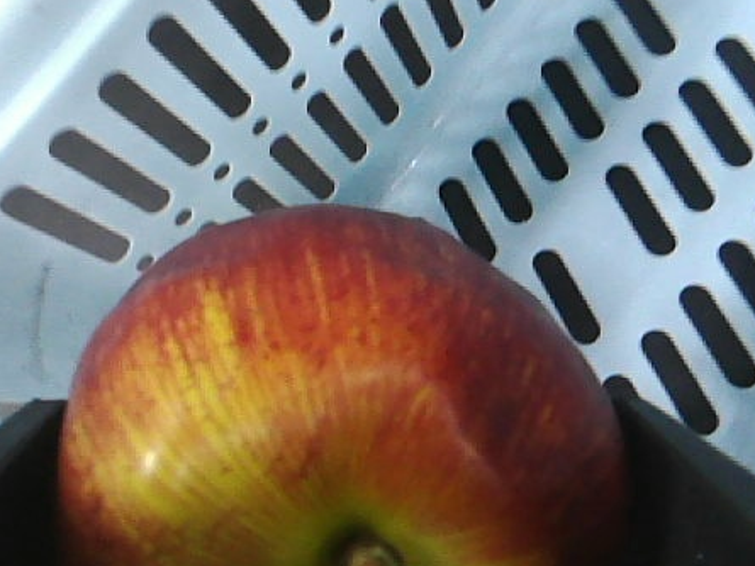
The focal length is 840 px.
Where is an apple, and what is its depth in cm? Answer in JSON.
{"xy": [340, 449], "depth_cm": 8.7}
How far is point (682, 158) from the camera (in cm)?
27.0
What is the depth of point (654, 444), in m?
0.103
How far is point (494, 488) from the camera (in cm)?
9.0
